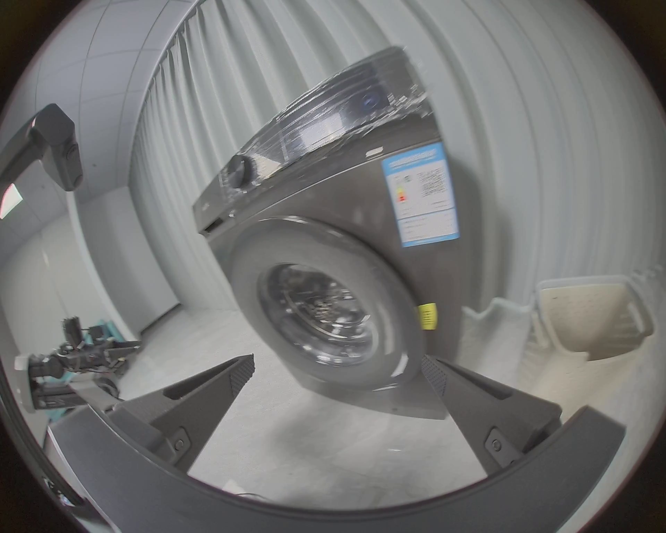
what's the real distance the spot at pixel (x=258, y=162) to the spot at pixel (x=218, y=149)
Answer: 101.1 cm
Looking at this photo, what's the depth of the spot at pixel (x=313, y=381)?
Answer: 59.9 cm
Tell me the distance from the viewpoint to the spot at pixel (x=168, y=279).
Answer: 249.8 cm
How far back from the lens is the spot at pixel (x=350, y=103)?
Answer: 16.0 cm
